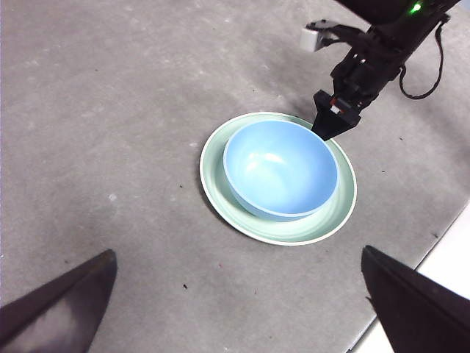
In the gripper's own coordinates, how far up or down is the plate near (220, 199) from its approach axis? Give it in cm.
Down 9.5 centimetres
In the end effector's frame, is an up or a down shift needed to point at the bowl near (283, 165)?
Down
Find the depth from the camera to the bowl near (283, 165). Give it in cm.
45.4 centimetres
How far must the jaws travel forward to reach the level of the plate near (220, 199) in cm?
26.1 centimetres
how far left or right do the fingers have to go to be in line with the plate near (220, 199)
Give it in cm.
Left 2.5 centimetres
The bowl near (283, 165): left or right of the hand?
Right
